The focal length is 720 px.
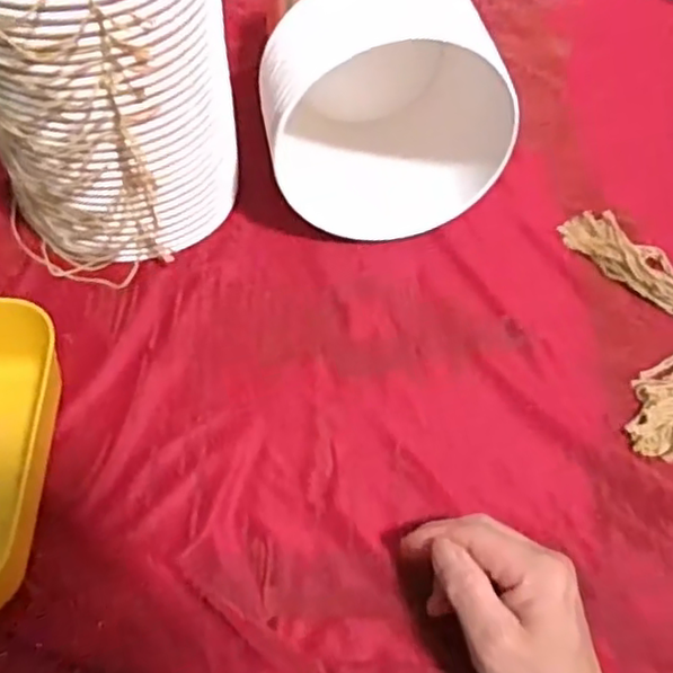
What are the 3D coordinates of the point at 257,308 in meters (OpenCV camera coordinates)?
(-0.057, -0.020, 0.535)

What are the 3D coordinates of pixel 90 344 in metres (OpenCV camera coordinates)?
(-0.171, 0.007, 0.509)

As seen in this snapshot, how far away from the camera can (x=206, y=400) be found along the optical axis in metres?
0.492

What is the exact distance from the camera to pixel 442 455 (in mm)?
476

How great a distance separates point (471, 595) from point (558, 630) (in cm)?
4.5

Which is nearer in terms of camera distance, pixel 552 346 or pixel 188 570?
pixel 188 570

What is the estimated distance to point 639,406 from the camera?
0.498 m

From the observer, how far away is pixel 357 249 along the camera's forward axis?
22.23 inches

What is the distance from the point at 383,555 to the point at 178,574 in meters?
0.123

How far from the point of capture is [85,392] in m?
0.489

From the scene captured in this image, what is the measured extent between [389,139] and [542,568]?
1.290ft

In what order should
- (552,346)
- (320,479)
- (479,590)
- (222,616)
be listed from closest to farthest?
(479,590)
(222,616)
(320,479)
(552,346)

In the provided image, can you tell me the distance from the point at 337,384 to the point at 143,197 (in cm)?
18.2

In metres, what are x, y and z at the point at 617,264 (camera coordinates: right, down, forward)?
(0.218, -0.055, 0.559)

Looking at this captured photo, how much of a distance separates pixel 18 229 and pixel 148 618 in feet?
1.040

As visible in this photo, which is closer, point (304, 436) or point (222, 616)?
point (222, 616)

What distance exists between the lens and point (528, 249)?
58.3cm

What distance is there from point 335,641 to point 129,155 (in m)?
0.320

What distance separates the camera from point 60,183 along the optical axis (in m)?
0.487

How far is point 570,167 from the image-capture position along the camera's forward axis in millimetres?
640

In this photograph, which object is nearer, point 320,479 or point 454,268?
point 320,479

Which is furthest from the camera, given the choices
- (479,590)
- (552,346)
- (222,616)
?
(552,346)

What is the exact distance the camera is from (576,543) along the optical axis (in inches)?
17.42
